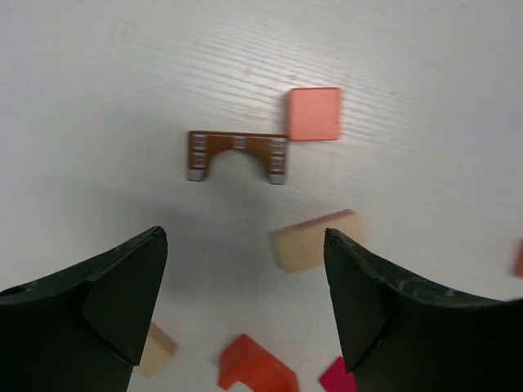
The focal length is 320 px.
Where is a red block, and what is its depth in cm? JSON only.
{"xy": [335, 373], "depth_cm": 25.5}
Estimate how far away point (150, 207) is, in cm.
22.5
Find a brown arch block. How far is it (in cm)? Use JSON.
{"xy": [206, 144], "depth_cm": 18.8}
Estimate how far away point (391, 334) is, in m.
0.074
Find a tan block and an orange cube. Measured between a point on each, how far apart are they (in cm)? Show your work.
Tan block: at (160, 347), depth ≈ 23.5 cm
Orange cube: at (315, 108), depth ≈ 18.5 cm
Gap across the image ≈ 19.3 cm
Depth gap = 23.5 - 18.5 = 5.0 cm
Distance = √(gap across the image² + depth gap²) = √(19.3² + 5.0²) = 19.9 cm
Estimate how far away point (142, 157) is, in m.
0.217
